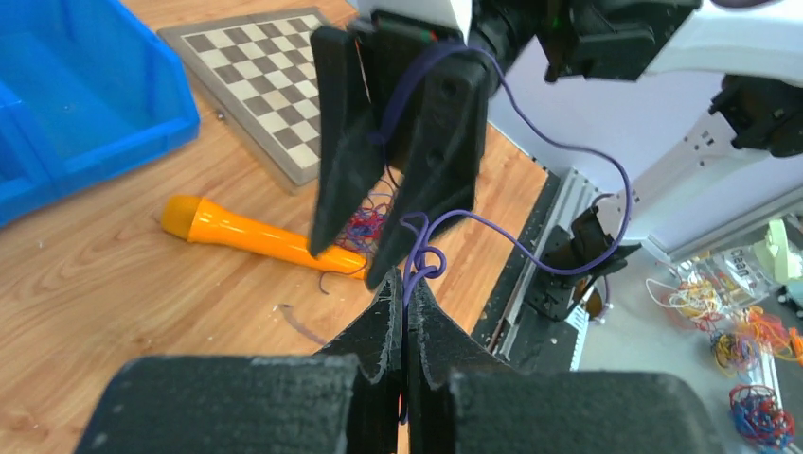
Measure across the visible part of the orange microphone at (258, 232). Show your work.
Real size ≈ 21.2 cm
Edges: (163, 212), (360, 255)
Size in pixels = √((360 - 163)² + (255 - 212)²) = 202 px
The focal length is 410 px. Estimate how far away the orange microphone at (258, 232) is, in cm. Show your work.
Depth = focal length × real size / size in pixels = 410 × 21.2 / 202 = 43.0 cm
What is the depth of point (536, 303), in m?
0.62
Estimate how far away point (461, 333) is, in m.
0.09
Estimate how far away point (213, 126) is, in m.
0.53
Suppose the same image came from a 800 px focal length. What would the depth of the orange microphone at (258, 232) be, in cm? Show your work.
Depth = focal length × real size / size in pixels = 800 × 21.2 / 202 = 84.0 cm
